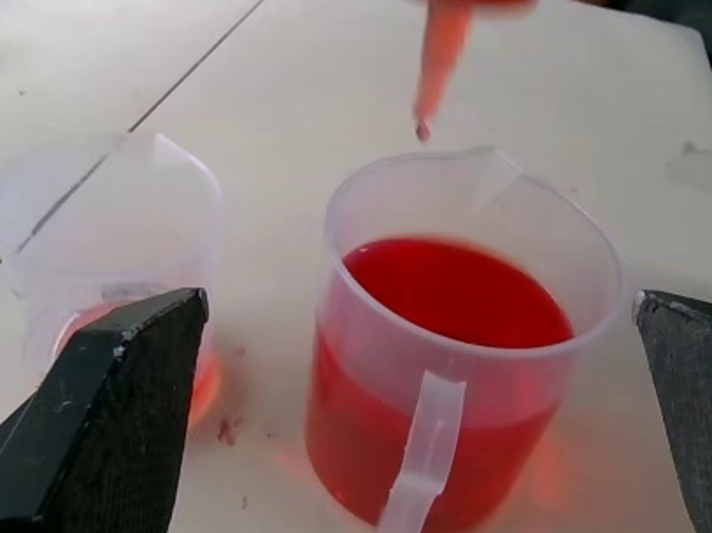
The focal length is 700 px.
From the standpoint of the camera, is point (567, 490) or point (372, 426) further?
point (567, 490)

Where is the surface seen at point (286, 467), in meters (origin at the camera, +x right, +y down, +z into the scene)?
(-0.026, 0.075, 0.258)

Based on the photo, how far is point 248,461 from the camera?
10.15 inches

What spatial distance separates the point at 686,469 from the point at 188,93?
0.406m

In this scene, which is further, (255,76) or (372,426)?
(255,76)

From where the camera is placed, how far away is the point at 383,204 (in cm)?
22.6

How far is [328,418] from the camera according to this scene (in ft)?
0.741

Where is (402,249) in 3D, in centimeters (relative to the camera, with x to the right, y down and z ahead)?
(1.5, -0.5, 22.9)

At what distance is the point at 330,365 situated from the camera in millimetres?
213

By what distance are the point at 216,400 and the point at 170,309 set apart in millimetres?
195

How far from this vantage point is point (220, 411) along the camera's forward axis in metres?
0.272

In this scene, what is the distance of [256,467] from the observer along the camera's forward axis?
256 millimetres

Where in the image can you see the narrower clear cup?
(106,251)

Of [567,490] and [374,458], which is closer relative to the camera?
[374,458]

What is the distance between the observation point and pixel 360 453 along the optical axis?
0.720ft

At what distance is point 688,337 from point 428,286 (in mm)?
145

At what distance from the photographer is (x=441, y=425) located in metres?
0.173

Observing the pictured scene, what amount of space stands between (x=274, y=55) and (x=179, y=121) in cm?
11.0
